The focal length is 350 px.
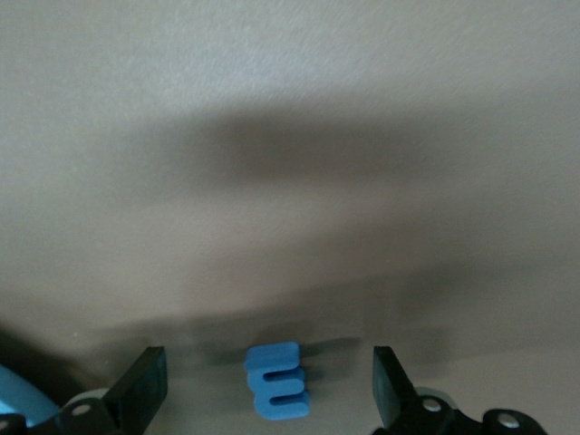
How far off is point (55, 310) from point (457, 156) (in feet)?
0.581

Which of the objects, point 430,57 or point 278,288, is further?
point 278,288

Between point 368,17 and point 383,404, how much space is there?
0.138 m

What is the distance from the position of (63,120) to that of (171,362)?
4.33 inches

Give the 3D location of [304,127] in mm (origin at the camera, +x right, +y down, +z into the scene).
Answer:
(4, -34, 128)

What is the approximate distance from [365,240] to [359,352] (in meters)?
0.055

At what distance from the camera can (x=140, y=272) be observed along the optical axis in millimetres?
146

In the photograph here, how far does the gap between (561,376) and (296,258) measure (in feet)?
0.452

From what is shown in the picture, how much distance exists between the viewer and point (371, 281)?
0.147 m

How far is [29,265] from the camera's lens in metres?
0.145

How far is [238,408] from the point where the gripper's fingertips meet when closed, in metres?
0.032

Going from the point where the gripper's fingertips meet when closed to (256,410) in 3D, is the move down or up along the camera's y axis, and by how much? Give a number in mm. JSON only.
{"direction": "down", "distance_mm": 24}

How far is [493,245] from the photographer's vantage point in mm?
142

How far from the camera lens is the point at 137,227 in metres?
0.140

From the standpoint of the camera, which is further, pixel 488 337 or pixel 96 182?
pixel 488 337

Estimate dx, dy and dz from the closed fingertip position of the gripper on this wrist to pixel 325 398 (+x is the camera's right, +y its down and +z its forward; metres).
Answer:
(0.026, 0.022, 0.003)

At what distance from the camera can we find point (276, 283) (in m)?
0.148

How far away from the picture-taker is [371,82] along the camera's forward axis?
0.123 metres

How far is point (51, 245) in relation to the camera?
14.2cm

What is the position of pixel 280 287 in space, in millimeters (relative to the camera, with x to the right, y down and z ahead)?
(-5, 28, 148)

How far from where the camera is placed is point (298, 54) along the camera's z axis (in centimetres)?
12.1

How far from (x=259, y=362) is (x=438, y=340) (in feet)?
0.263

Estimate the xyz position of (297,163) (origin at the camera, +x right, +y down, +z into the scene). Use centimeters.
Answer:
(0.2, -2.2, 13.2)

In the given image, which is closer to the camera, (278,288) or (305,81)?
(305,81)

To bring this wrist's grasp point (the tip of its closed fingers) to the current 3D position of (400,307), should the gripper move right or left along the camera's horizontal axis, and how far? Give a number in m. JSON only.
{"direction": "right", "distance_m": 0.057}
